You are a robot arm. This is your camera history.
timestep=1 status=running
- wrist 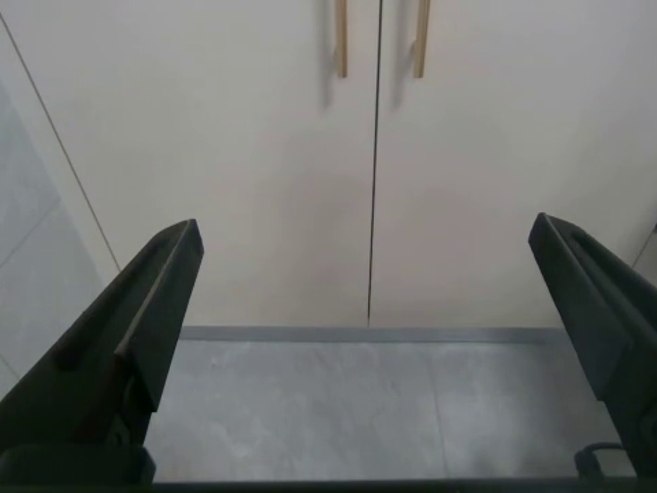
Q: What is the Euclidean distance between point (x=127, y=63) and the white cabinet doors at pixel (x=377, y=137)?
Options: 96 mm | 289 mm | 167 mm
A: 289 mm
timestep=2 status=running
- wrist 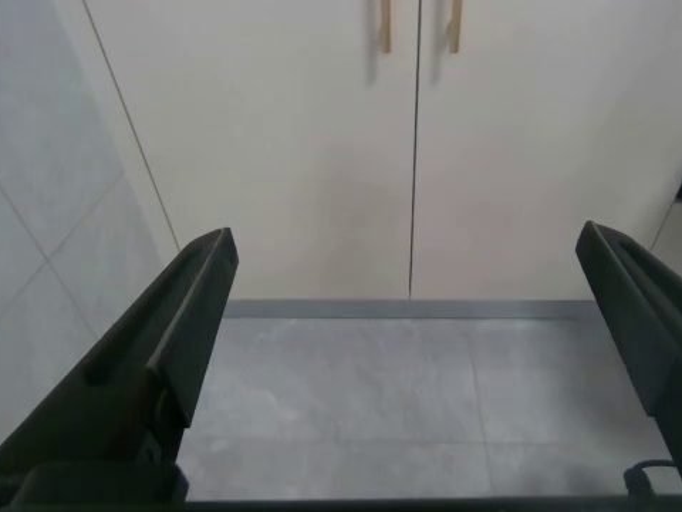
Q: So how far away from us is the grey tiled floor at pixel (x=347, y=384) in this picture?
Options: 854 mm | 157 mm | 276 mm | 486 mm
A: 854 mm
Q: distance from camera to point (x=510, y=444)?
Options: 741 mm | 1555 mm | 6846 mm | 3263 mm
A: 741 mm
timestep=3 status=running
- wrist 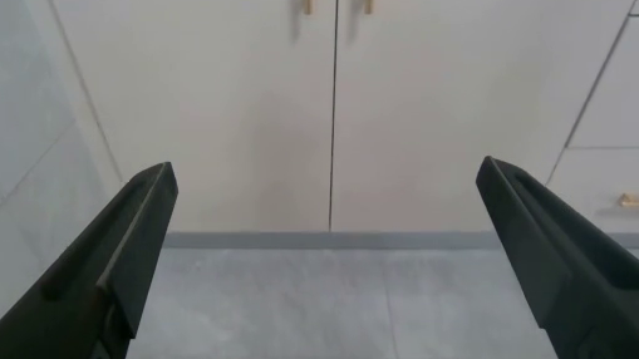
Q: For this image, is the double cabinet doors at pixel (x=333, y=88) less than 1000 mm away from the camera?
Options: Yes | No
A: Yes
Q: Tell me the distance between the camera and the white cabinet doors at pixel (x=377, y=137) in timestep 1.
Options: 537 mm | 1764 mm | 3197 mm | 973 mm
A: 537 mm
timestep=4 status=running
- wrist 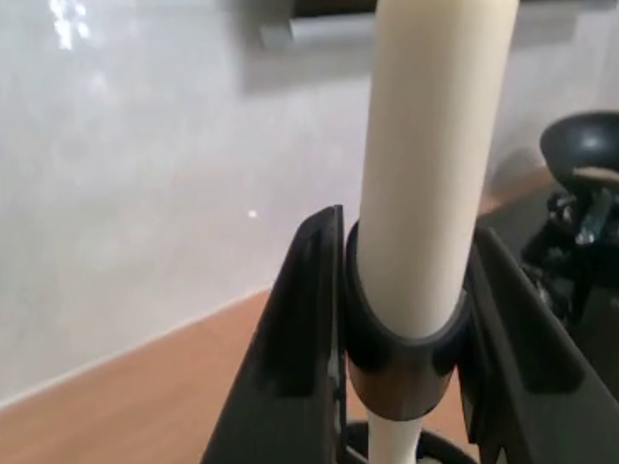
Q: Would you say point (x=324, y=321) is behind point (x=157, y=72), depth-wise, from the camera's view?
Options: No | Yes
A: No
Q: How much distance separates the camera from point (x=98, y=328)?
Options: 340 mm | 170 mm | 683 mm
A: 683 mm
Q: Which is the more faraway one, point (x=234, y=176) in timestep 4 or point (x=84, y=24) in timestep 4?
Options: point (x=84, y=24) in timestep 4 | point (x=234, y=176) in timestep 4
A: point (x=234, y=176) in timestep 4
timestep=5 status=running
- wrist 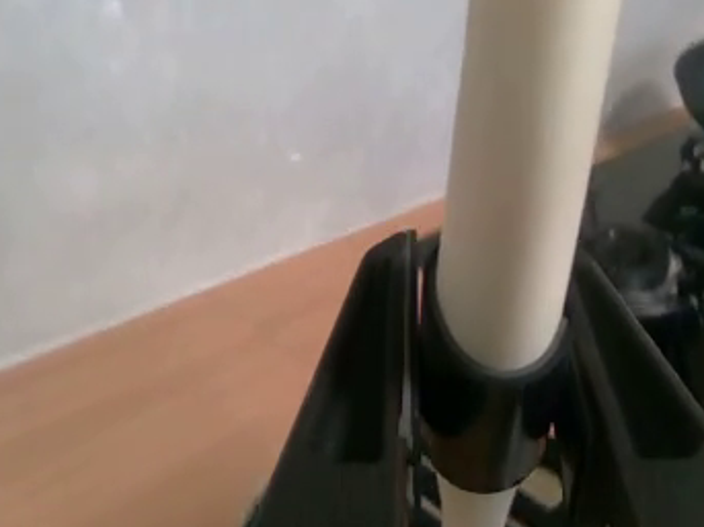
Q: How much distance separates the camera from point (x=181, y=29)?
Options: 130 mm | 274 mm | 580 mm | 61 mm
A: 580 mm
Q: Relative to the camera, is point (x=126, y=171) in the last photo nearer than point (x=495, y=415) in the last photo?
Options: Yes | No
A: No
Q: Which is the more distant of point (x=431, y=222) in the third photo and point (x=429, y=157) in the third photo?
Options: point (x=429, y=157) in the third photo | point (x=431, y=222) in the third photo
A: point (x=431, y=222) in the third photo
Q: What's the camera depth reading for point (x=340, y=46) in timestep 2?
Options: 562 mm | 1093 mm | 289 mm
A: 562 mm
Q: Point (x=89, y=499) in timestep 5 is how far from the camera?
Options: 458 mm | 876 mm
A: 458 mm
